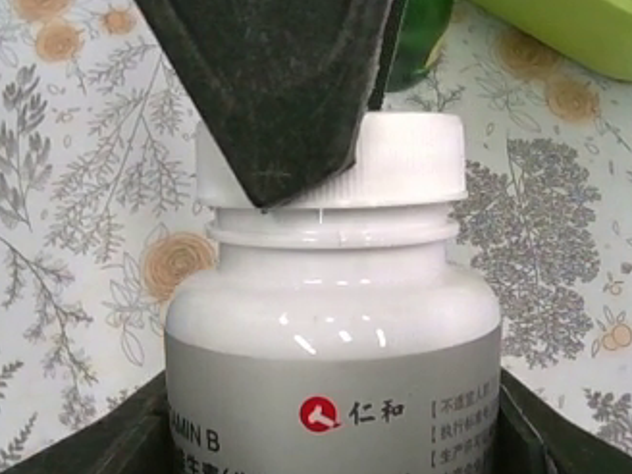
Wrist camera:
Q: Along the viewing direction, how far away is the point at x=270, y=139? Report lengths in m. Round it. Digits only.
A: 0.09
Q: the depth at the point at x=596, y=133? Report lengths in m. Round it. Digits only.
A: 0.42
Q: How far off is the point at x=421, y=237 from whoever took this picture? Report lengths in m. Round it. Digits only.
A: 0.10
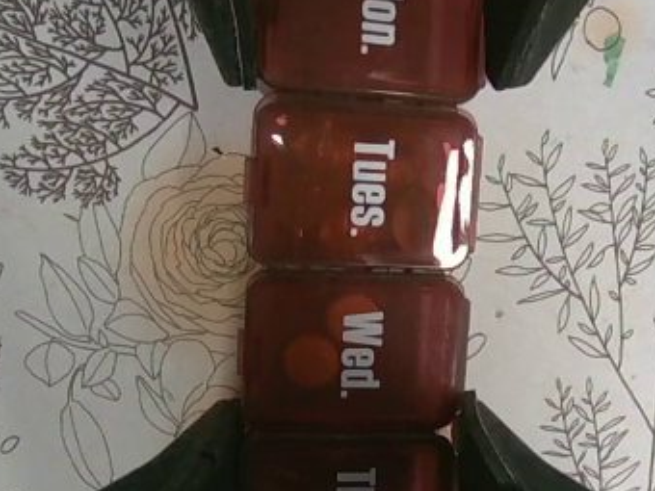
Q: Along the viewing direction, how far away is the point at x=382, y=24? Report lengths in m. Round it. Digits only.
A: 0.13
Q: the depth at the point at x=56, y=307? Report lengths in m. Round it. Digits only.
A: 0.15
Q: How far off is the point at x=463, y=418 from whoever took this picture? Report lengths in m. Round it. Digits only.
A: 0.13
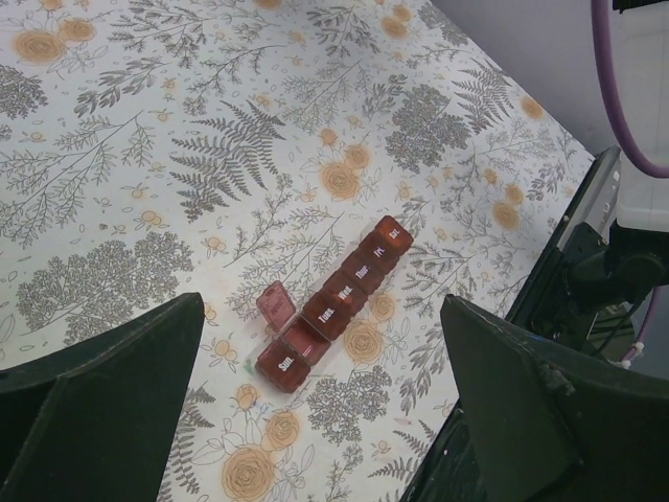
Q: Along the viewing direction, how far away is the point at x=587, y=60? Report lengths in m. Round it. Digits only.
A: 0.58
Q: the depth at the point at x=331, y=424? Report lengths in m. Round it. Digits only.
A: 0.35
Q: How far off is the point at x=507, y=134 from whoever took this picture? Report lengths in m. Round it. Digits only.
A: 0.57
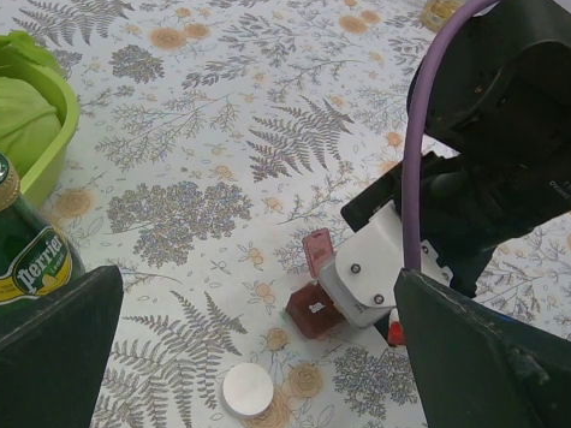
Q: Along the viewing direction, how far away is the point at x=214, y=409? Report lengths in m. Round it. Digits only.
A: 0.34
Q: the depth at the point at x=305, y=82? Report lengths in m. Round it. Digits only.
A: 0.57
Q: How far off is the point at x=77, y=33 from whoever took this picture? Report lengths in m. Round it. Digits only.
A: 0.52
